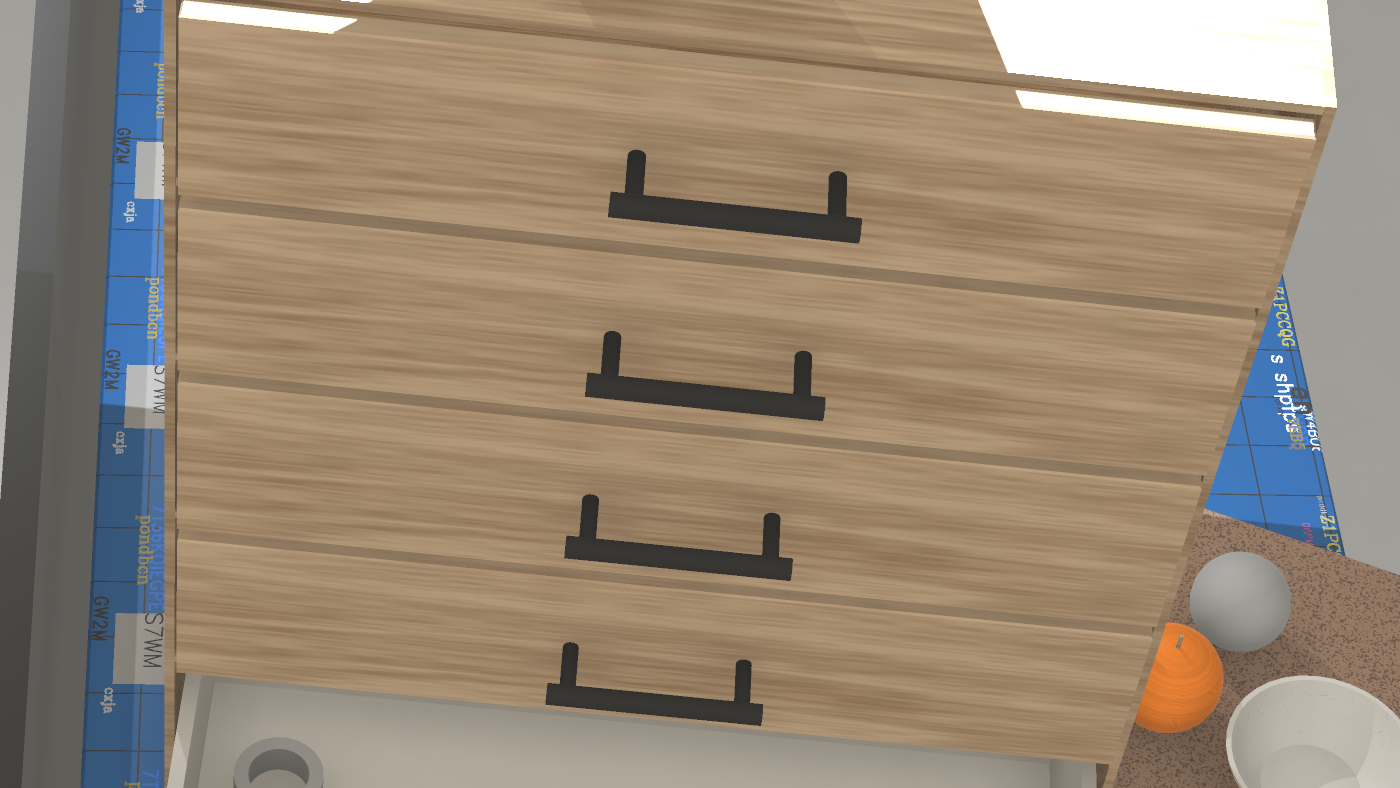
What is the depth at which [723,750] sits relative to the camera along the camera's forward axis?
2.04 meters

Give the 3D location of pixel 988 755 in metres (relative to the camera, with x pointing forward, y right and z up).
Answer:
(2.056, 0.158, -0.198)

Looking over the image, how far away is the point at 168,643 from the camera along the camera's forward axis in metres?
1.90

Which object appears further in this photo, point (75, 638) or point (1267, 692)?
point (75, 638)

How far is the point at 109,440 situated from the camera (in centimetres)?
214.9

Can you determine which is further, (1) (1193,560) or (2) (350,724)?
(1) (1193,560)

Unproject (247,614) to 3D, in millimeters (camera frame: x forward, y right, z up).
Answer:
(1857, -223, -109)

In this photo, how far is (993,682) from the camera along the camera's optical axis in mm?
1873

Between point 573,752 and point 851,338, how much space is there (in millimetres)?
431

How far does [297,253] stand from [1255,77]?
1.390 feet

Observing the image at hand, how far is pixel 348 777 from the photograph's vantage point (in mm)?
2005

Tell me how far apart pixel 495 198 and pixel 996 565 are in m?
0.33

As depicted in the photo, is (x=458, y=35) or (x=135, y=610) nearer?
(x=458, y=35)

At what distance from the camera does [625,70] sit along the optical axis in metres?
1.56

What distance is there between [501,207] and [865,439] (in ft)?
0.72

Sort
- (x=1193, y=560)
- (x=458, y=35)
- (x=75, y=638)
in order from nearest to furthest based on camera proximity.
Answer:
(x=458, y=35), (x=1193, y=560), (x=75, y=638)

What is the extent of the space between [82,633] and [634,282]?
0.99 meters

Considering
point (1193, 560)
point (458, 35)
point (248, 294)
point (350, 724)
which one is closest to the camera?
point (458, 35)

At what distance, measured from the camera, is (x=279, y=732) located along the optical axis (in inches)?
79.48

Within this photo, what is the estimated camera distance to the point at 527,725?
2039mm

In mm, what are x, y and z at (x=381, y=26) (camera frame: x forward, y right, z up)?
(1561, -132, 152)

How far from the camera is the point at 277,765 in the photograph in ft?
6.56

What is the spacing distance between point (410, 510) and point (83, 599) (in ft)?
2.70
